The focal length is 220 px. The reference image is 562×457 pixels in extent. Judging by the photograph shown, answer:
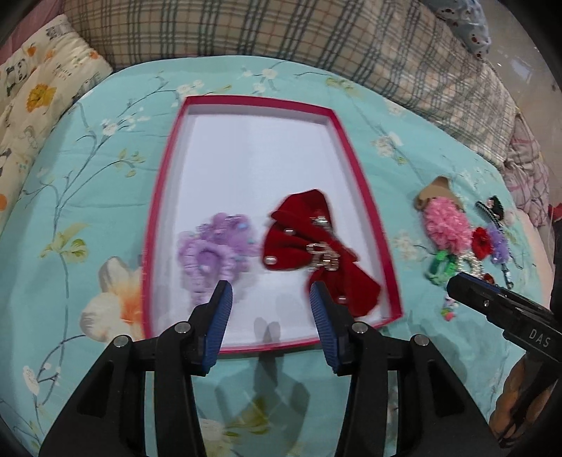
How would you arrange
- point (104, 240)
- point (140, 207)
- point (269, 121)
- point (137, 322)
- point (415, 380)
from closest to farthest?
point (415, 380), point (137, 322), point (104, 240), point (140, 207), point (269, 121)

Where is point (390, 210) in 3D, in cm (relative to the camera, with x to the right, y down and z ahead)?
(15.6, -2.5, 25.1)

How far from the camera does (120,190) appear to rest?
18.8 cm

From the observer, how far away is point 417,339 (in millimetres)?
62

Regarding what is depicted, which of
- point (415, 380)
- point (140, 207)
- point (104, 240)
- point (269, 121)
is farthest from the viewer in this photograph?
point (269, 121)

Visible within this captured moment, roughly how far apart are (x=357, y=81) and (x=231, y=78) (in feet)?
0.851

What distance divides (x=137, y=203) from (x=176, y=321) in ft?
0.400

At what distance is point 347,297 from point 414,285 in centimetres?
11.2

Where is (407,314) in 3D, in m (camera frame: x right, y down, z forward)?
(0.148, 0.091, 0.186)

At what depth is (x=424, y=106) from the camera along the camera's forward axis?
370 mm

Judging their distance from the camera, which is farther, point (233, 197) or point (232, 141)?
point (232, 141)

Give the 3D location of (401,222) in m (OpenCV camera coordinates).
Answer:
(0.170, -0.009, 0.245)

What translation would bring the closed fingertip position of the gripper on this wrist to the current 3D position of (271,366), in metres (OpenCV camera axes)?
(0.001, 0.069, 0.010)

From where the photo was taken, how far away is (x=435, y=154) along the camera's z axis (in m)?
0.326

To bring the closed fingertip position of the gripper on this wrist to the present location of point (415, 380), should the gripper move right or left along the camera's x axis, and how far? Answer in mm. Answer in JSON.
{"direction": "right", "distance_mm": 48}

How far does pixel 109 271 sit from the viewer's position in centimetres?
14.6

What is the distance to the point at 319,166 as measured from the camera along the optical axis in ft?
0.822

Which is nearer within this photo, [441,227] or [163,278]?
[163,278]

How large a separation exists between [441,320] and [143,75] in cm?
58.3

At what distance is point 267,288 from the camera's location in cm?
17.4

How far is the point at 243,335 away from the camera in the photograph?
15.2cm

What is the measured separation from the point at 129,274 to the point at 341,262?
18.2 centimetres

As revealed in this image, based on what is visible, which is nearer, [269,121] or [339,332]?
[339,332]

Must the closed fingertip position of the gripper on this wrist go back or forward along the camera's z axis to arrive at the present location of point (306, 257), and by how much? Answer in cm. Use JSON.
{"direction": "forward", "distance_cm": 5.2}

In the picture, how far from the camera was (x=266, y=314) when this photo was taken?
0.163m

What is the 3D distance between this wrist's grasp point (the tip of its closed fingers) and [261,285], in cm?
4.5

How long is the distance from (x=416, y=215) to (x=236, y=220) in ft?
0.825
